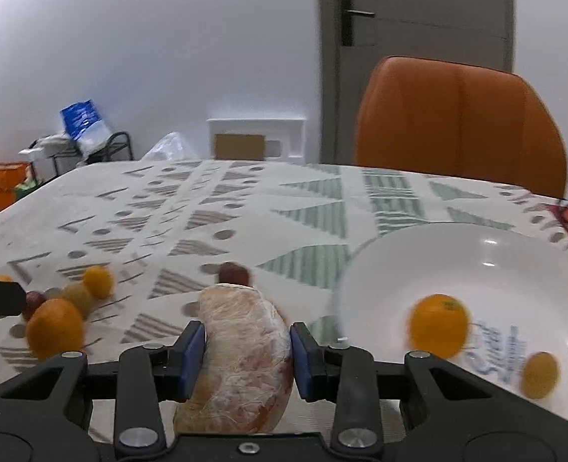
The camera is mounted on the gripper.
- the pale peeled pomelo wedge @ (240, 361) distance from viewpoint: 12 centimeters.
- Euclidean distance the pale peeled pomelo wedge @ (240, 361) to the white ceramic bowl @ (538, 260): 25 centimeters.
- the spot at pixel (364, 15) observed depth: 140 centimeters.
- lens-to-spot at pixel (490, 204) distance: 40 centimeters.
- distance from the spot at pixel (152, 131) to the spot at pixel (196, 22): 61 centimeters.
- camera depth of the white ceramic bowl @ (538, 260): 24 centimeters.
